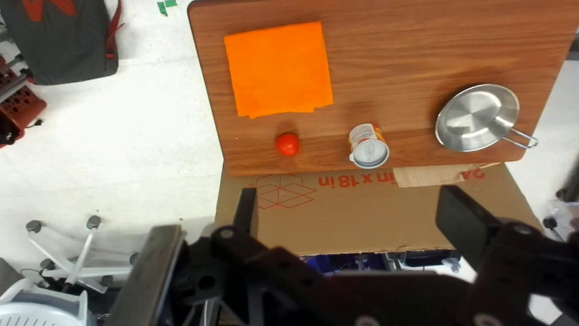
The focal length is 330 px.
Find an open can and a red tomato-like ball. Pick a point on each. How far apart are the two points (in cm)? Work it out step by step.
Open can: at (369, 147), depth ≈ 56.3 cm
Red tomato-like ball: at (288, 144), depth ≈ 61.1 cm
Difference in the image plane ≈ 13.8 cm
Depth difference = 61.1 - 56.3 = 4.8 cm
Distance = √(difference in the image plane² + depth difference²) = √(13.8² + 4.8²) = 14.6 cm
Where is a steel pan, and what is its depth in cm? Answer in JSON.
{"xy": [479, 118], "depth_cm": 57.0}
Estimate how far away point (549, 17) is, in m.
0.482
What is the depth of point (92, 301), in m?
2.024
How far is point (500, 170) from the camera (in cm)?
63.5
